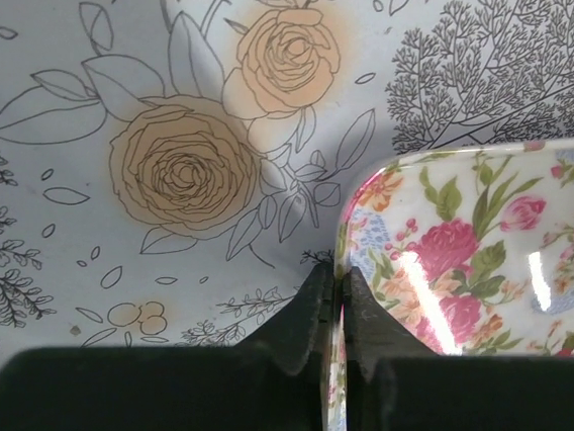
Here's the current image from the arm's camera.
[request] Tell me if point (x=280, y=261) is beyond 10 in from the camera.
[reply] no
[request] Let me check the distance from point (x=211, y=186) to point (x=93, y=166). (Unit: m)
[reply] approximately 0.030 m
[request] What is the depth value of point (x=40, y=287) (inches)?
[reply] approximately 5.1 in
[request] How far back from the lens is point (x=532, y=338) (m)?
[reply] approximately 0.193 m
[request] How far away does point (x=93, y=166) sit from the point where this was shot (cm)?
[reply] approximately 11.7 cm
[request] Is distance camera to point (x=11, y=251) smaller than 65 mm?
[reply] no
